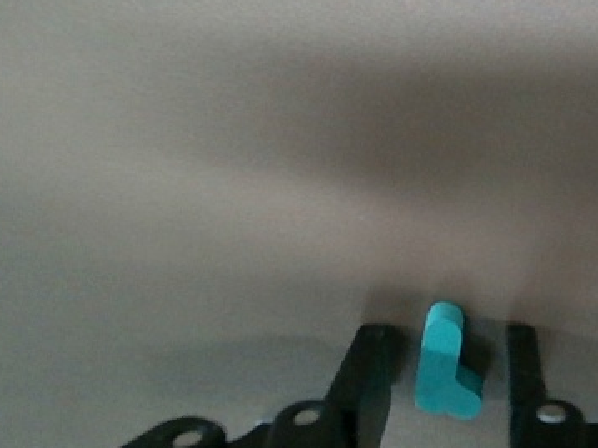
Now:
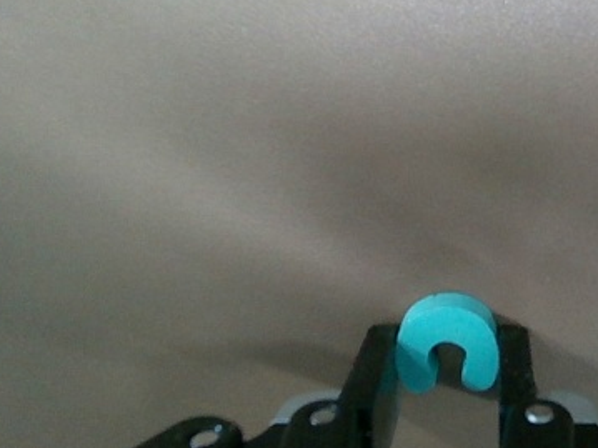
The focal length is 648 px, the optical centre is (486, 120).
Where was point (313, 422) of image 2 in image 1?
on the gripper
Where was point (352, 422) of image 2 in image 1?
on the gripper
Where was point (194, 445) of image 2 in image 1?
on the gripper
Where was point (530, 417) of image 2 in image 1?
on the gripper
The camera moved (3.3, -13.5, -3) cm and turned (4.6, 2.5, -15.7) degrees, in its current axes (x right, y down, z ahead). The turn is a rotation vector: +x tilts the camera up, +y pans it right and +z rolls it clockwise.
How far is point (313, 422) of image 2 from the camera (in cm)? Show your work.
Match in image 1: it moves with the camera, so can't triangulate
Depth ≈ 11.6 cm
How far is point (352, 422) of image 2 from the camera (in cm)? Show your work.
Match in image 1: it moves with the camera, so can't triangulate
Depth ≈ 11.6 cm
